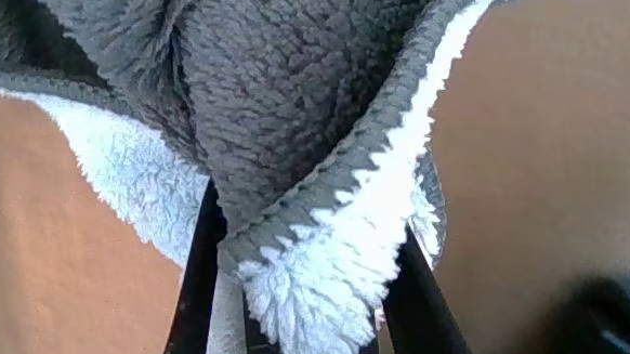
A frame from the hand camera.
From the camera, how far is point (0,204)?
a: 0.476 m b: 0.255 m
a: 0.476 m

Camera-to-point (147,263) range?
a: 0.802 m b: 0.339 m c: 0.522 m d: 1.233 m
c: 0.522 m

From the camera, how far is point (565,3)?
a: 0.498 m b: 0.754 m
a: 0.498 m

